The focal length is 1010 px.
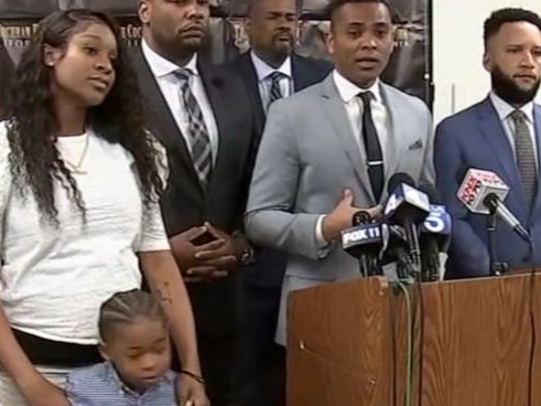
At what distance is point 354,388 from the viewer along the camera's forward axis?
1.94 m

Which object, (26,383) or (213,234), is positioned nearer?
(26,383)

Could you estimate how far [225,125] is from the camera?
117 inches

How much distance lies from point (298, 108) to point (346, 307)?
767mm

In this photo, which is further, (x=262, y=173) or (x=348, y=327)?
(x=262, y=173)

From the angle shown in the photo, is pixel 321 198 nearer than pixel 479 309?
No

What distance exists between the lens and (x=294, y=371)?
2.20 meters

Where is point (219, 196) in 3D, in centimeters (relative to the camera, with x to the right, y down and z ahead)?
(-15, -2, 293)

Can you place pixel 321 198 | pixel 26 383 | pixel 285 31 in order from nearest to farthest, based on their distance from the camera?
1. pixel 26 383
2. pixel 321 198
3. pixel 285 31

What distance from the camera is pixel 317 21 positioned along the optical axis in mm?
3936

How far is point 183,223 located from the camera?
2.85 metres

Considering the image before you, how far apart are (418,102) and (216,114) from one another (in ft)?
1.97

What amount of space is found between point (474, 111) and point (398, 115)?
303 mm

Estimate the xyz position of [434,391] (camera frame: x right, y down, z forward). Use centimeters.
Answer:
(31, 35, 192)

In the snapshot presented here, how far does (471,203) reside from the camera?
6.96 ft

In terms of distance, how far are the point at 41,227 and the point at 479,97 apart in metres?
3.00

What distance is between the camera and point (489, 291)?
1.95 meters

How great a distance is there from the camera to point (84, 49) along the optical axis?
6.15ft

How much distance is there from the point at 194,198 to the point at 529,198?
35.7 inches

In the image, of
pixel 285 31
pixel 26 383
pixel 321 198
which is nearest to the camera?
pixel 26 383

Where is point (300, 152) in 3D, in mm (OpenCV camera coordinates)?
(73, -125, 2548)

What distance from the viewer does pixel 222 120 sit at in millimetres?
2971

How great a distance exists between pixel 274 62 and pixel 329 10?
684 mm
